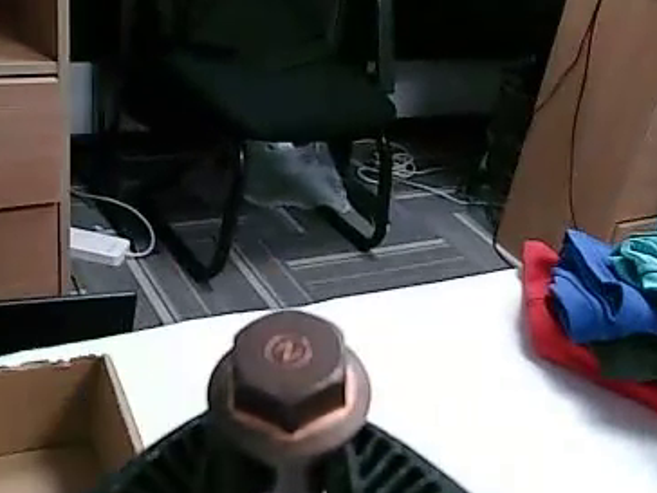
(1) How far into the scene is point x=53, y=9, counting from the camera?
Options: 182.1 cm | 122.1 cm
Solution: 122.1 cm
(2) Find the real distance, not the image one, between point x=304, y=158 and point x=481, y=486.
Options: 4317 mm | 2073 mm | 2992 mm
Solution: 2073 mm
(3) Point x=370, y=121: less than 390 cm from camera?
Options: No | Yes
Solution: Yes
